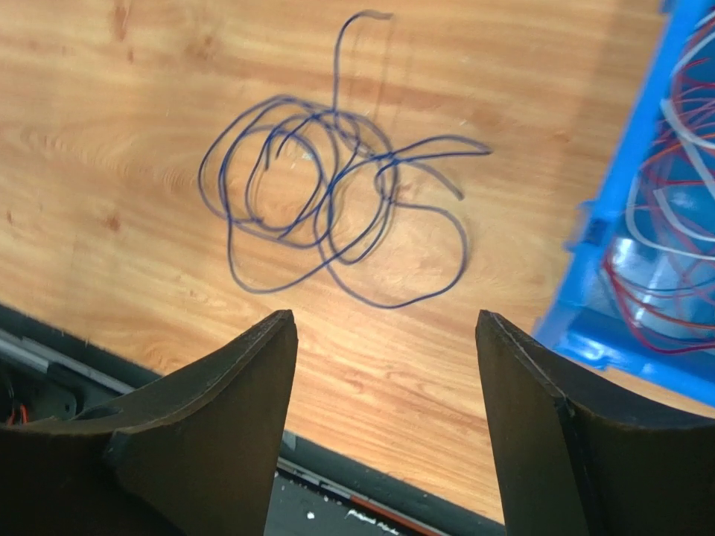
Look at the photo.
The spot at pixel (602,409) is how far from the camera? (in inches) 2.7 inches.
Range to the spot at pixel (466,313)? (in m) 0.322 meters.
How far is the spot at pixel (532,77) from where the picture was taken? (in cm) 29.2 centimeters.
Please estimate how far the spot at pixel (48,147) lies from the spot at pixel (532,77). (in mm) 424 millimeters.
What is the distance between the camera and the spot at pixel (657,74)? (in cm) 17.4 centimeters.
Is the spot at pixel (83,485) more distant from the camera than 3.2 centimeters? Yes.
